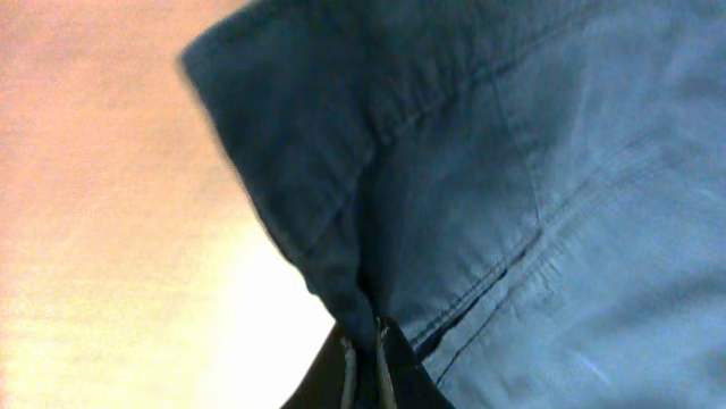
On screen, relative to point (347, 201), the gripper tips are lower.
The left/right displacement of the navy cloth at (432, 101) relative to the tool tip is 3 centimetres to the right.
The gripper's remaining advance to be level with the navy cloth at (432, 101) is 9 centimetres.
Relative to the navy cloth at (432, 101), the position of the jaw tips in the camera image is lower.
